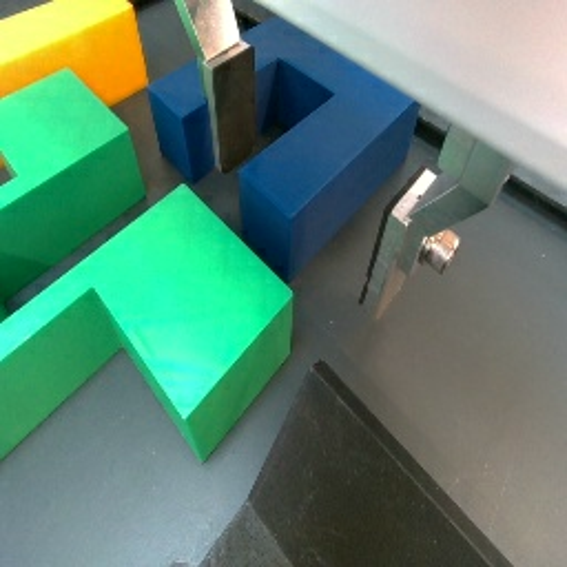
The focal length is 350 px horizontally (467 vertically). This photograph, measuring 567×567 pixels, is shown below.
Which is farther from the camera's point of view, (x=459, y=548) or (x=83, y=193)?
(x=83, y=193)

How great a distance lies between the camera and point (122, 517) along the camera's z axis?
109 mm

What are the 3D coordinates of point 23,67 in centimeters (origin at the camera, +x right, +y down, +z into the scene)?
(-13.0, -8.4, 17.6)

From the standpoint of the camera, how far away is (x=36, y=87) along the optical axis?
170 millimetres

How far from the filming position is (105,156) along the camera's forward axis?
0.501ft

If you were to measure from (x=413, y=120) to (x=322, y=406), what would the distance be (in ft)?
0.454

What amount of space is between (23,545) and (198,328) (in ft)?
0.238

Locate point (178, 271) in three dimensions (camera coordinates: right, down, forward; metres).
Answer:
(-0.033, -0.004, 0.117)

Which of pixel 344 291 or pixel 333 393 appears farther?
pixel 344 291

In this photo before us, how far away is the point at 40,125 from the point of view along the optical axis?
0.156 metres

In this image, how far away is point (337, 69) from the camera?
0.600 feet

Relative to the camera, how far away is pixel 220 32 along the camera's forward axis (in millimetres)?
147

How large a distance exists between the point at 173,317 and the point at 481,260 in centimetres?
14.0

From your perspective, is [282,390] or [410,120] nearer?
[282,390]

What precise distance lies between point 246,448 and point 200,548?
27 mm

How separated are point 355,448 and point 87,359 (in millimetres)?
98

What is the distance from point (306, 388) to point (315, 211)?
2.60 inches

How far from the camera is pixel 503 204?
180 millimetres

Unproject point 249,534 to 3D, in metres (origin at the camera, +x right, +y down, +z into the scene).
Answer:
(-0.008, 0.055, 0.101)

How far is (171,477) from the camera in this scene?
115 millimetres

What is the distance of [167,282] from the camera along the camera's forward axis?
0.115 m

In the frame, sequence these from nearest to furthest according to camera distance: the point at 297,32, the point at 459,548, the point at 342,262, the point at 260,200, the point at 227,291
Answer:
the point at 459,548, the point at 227,291, the point at 260,200, the point at 342,262, the point at 297,32

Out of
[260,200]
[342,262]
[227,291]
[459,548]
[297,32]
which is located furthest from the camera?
[297,32]
